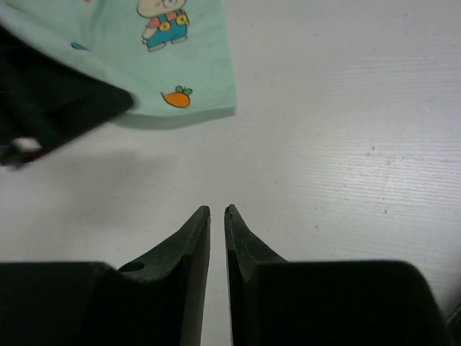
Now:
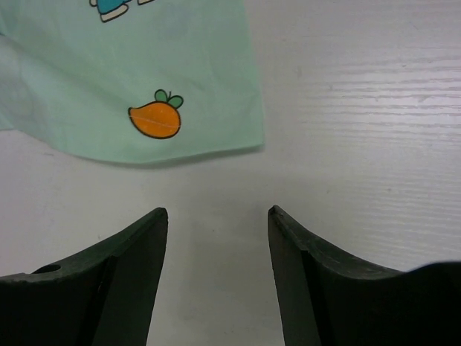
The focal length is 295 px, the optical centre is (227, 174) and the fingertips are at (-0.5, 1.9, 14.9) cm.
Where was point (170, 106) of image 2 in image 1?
[184, 94]
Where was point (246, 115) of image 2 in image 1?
[227, 95]
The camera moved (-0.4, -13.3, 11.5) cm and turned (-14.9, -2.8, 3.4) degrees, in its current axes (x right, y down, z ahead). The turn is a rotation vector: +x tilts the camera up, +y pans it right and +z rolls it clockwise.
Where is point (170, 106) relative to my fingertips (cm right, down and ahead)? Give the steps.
In image 1: (184, 94)
Lens distortion: small
Corrected for the turn = (184, 94) rotated by (14.9, 2.8, -3.4) degrees = (187, 7)
Parallax in y = 7 − 106 = -99 px
Pixels from centre = 7 − 174 = -167 px
Depth = (focal length × move down − pixels from centre × move ahead) ÷ parallax = (295 × (-13.3) − (-167) × 11.5) ÷ (-99) = (-3923.5 − (-1920.5)) ÷ (-99) = -2003 ÷ (-99) = 20.2 cm
Right of the camera = (x − centre x) × depth ÷ focal length = (170 − 227) × 20.2 ÷ 295 = -3.9 cm
Down from the camera = (y − centre y) × depth ÷ focal length = (106 − 174) × 20.2 ÷ 295 = -4.7 cm
Offset = (right, down, depth) − fingertips = (-3.9, -4.7, 20.2) − (-0.5, 1.9, 14.9) = (-3.4, -6.6, 5.3) cm
If I closed now, would that point be between the fingertips? no
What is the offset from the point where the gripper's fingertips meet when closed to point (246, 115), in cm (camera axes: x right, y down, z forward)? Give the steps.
In image 1: (227, 95)
Lens distortion: small
Corrected for the turn = (227, 95) rotated by (14.9, 2.8, -3.4) degrees = (235, 4)
Parallax in y = 4 − 115 = -111 px
Pixels from centre = 4 − 174 = -170 px
Depth = (focal length × move down − pixels from centre × move ahead) ÷ parallax = (295 × (-13.3) − (-170) × 11.5) ÷ (-111) = (-3923.5 − (-1955)) ÷ (-111) = -1968.5 ÷ (-111) = 17.7 cm
Right of the camera = (x − centre x) × depth ÷ focal length = (246 − 227) × 17.7 ÷ 295 = 1.1 cm
Down from the camera = (y − centre y) × depth ÷ focal length = (115 − 174) × 17.7 ÷ 295 = -3.5 cm
Offset = (right, down, depth) − fingertips = (1.1, -3.5, 17.7) − (-0.5, 1.9, 14.9) = (1.6, -5.4, 2.8) cm
If I closed now, would that point be between the fingertips? no
